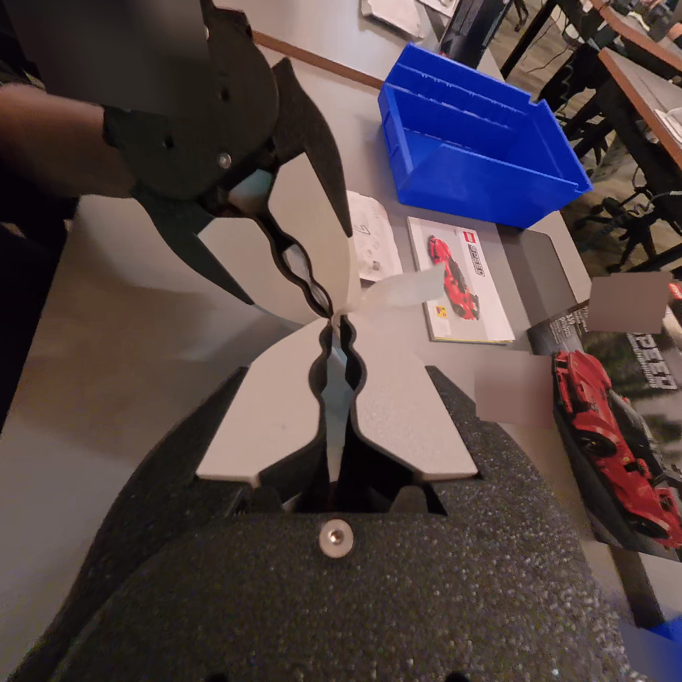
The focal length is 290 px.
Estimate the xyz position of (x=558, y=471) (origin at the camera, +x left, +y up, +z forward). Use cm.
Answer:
(-26.1, -15.7, 34.4)

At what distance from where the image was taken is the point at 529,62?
3210 mm

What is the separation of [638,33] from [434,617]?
2586mm

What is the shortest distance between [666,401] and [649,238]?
8.239 ft

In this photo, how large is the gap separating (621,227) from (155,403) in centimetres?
284.7

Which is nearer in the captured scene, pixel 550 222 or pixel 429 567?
pixel 429 567

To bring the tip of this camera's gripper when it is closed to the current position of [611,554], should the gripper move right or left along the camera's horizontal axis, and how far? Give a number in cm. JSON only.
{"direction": "right", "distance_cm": 30.7}

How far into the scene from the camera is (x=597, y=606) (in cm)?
4.5

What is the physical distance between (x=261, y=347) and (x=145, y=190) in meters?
0.17

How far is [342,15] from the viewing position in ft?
1.89

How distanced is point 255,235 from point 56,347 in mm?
220

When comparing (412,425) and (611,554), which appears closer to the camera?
(412,425)

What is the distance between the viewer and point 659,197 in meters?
1.26

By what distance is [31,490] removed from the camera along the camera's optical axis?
19.7 centimetres

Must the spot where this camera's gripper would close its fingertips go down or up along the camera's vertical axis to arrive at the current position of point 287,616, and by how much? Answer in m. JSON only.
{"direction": "down", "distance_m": 0.049}

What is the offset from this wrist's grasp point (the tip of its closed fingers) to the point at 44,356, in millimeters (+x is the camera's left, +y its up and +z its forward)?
(234, -22, 83)

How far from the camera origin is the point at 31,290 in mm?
239

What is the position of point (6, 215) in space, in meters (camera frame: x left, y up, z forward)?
(0.266, 0.099, 0.227)

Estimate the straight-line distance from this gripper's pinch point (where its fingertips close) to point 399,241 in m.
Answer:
0.30

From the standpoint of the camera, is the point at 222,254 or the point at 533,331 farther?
the point at 533,331

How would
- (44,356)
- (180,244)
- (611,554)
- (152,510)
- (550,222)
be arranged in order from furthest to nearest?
(550,222) > (611,554) > (44,356) > (180,244) > (152,510)

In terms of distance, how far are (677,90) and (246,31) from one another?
2740 mm

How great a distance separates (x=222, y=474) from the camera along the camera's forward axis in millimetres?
64

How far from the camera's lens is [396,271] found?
376mm

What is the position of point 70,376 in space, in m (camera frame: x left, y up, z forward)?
(0.215, -0.028, 0.227)

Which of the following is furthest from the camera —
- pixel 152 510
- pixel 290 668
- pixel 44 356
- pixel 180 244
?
pixel 44 356

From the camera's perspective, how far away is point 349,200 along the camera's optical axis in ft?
1.24
